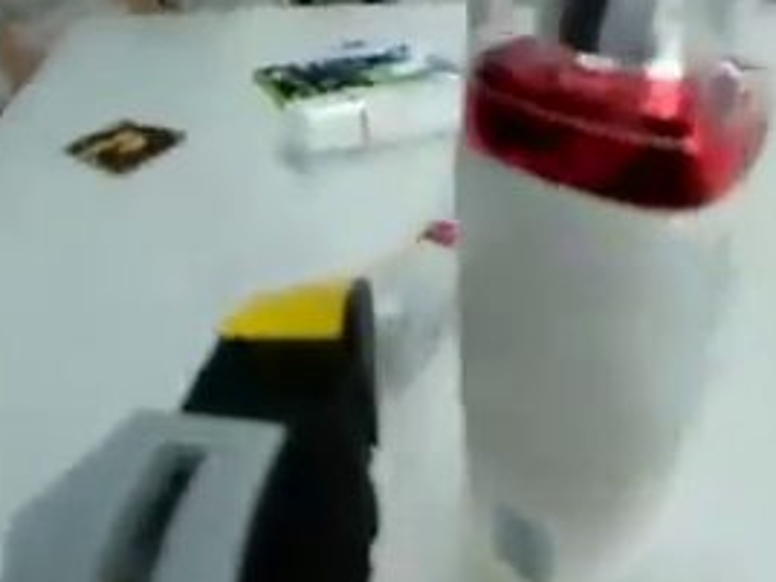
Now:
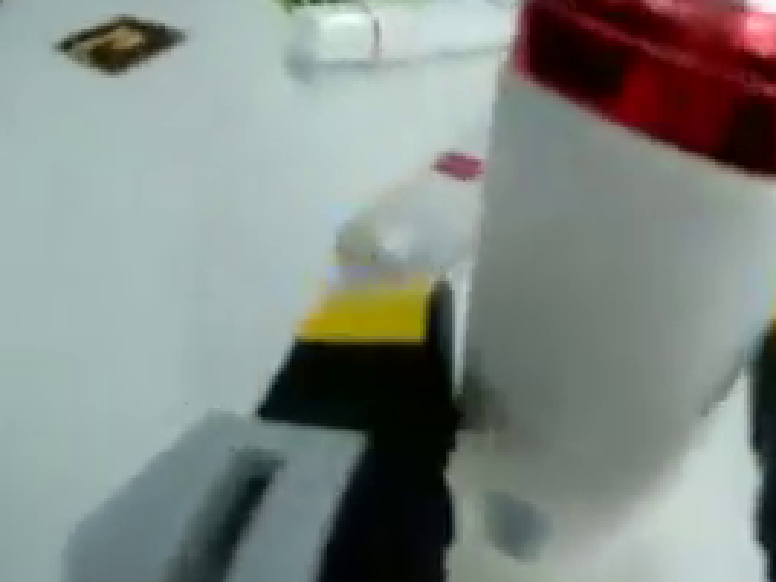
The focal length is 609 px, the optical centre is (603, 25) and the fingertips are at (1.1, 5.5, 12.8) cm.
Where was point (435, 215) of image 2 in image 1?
[425, 279]
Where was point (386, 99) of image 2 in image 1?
[377, 181]
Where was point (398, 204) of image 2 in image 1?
[391, 272]
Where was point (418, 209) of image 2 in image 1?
[409, 276]
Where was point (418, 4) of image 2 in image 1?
[406, 89]
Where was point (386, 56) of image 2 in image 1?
[376, 141]
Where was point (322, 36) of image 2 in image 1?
[314, 127]
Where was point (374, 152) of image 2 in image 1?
[368, 228]
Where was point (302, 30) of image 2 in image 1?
[294, 123]
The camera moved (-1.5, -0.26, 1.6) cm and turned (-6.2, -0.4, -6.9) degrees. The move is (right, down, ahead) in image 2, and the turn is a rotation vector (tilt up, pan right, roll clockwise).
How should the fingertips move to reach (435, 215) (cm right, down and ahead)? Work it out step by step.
Same point in image 1: (425, 279)
Lens distortion: too large to triangulate
Depth ≈ 16.9 cm
Right of the camera ≈ -5.0 cm
Down from the camera ≈ 5.6 cm
Offset = (right, down, depth) - fingertips = (-5.0, 5.6, 16.9) - (1.1, 5.5, 12.8) = (-6.1, 0.1, 4.1) cm
Between the fingers? no
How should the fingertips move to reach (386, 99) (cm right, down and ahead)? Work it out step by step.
Same point in image 1: (377, 181)
Lens distortion: too large to triangulate
Depth ≈ 28.2 cm
Right of the camera ≈ -10.6 cm
Down from the camera ≈ 3.6 cm
Offset = (right, down, depth) - fingertips = (-10.6, 3.6, 28.2) - (1.1, 5.5, 12.8) = (-11.7, -1.9, 15.4) cm
Between the fingers? no
